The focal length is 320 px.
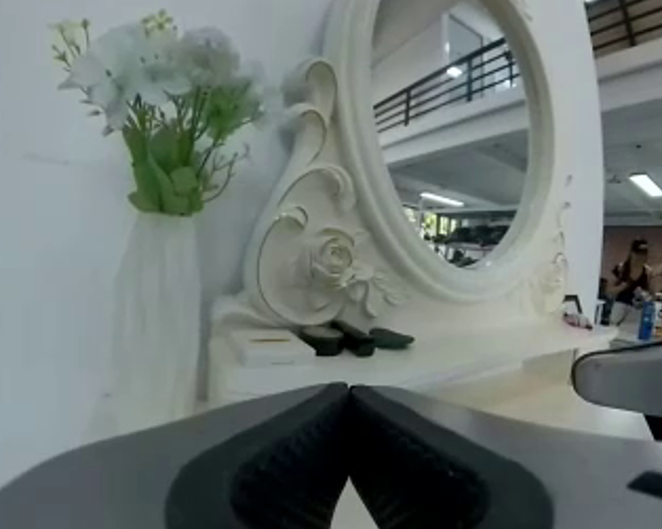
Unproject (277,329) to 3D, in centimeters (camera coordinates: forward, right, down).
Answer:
(34.1, -5.8, 7.1)

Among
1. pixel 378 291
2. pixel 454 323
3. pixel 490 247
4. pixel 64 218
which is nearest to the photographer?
pixel 64 218

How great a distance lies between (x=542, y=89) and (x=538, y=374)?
580mm

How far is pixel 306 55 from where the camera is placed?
35.7 centimetres

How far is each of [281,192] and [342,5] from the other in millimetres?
265

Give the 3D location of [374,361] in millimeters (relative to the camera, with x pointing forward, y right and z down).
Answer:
(314, 43, 98)

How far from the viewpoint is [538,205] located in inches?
21.62

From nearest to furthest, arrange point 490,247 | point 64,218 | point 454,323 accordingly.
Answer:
1. point 64,218
2. point 454,323
3. point 490,247

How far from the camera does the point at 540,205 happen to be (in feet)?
1.793

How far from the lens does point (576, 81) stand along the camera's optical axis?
0.671 m

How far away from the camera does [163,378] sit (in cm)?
22.2

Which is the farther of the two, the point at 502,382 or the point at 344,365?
the point at 502,382

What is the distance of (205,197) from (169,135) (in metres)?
0.061

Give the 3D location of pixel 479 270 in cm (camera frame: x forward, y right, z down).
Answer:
(48.0, 23.7, 1.3)

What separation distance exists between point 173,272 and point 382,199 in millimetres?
247

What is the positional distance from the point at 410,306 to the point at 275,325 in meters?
0.188

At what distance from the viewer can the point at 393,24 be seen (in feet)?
1.355

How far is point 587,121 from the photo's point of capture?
704mm

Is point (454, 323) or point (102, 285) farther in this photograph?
point (454, 323)

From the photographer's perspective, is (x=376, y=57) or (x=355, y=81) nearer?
(x=355, y=81)

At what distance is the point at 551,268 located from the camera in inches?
22.42

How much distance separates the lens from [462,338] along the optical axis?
0.437m

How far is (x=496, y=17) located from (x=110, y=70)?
2.392 ft
